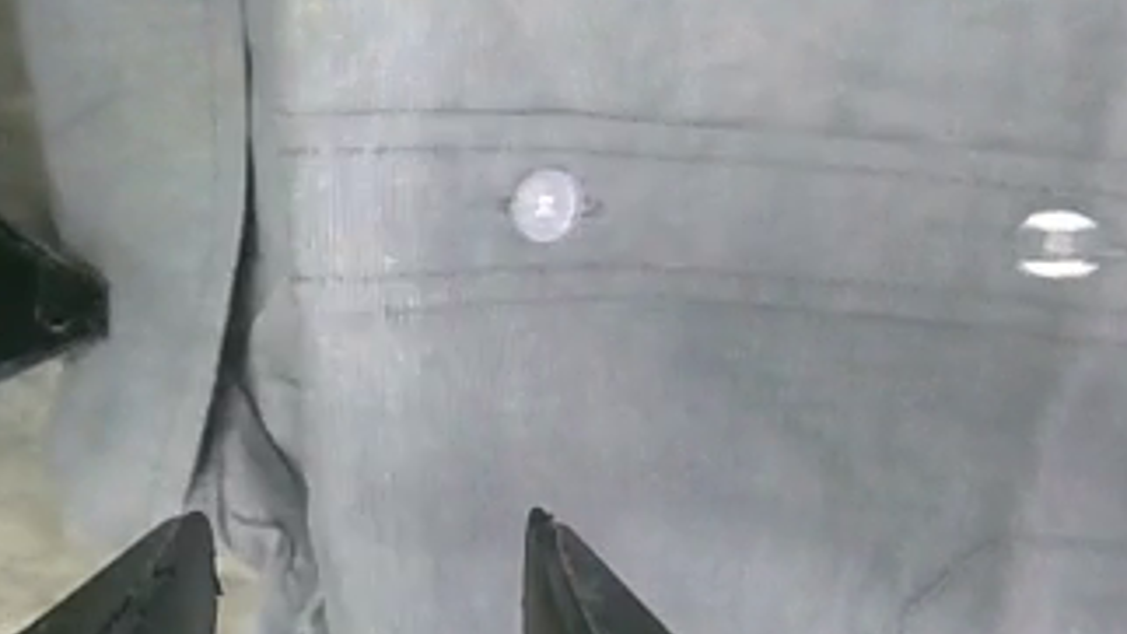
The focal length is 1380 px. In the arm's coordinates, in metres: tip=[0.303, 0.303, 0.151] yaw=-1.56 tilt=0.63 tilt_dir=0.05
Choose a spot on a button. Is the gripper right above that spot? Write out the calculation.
Button: pixel (544, 211)
Spot straight below the gripper: (396, 392)
Offset right in the picture: about 0.022 m
Offset up in the picture: about 0.027 m
Picture right, in the arm's axes = (cos(yaw), sin(yaw)) = (cos(-1.56), sin(-1.56)) = (0.011, -1.000)
Picture up, in the arm's axes = (-sin(yaw), cos(yaw)) = (1.000, 0.011)
Move = offset right * picture right + offset up * picture up = 0.022 * (0.011, -1.000) + 0.027 * (1.000, 0.011) = (0.027, -0.022) m
Target = tip + move = (0.303, 0.303) + (0.027, -0.022) = (0.330, 0.281) m
Length of the move = sqrt(0.027^2 + (-0.022)^2) = 0.035 m
Lined up (within 0.02 m)? 0.035 >= 0.02, so no
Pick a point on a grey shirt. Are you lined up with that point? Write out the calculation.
Grey shirt: pixel (708, 54)
Spot straight below the gripper: (396, 392)
Offset right in the picture: about 0.049 m
Offset up in the picture: about 0.051 m
Picture right, in the arm's axes = (cos(yaw), sin(yaw)) = (cos(-1.56), sin(-1.56)) = (0.011, -1.000)
Picture up, in the arm's axes = (-sin(yaw), cos(yaw)) = (1.000, 0.011)
Move = offset right * picture right + offset up * picture up = 0.049 * (0.011, -1.000) + 0.051 * (1.000, 0.011) = (0.052, -0.048) m
Target = tip + move = (0.303, 0.303) + (0.052, -0.048) = (0.355, 0.255) m
Length of the move = sqrt(0.052^2 + (-0.048)^2) = 0.071 m
Lined up (within 0.02 m)? 0.071 >= 0.02, so no
